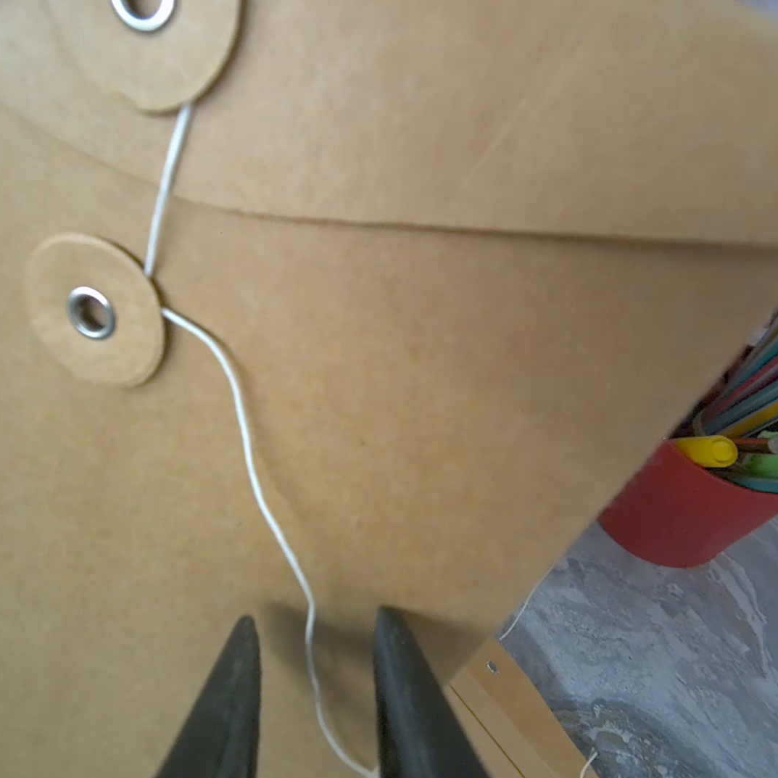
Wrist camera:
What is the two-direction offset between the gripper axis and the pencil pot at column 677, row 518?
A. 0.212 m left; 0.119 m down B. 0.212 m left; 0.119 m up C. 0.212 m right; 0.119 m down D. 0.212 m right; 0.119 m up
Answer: C.
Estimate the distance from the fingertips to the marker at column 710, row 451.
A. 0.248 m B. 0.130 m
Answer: A.
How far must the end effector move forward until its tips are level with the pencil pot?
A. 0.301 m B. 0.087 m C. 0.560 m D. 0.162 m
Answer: D.
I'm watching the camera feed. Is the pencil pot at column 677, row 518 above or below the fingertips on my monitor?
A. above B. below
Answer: A.
